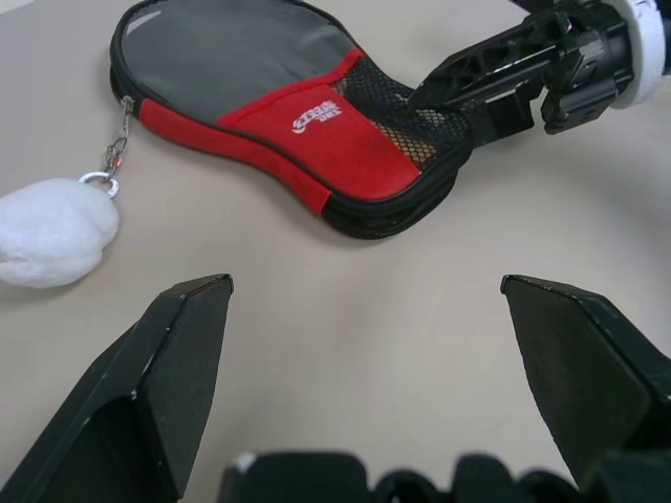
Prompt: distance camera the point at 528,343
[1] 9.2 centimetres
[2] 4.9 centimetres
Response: 1

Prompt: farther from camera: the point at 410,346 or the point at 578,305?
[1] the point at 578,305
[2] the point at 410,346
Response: 2

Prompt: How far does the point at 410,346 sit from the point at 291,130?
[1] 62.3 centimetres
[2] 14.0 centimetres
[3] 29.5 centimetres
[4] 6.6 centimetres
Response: 2

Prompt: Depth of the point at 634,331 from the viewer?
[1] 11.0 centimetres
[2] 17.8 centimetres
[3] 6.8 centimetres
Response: 3

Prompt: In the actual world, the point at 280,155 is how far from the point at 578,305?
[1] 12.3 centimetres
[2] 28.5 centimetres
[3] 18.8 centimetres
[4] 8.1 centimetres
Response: 3

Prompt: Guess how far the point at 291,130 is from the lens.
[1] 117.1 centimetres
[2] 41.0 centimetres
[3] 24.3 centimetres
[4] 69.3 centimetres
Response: 3

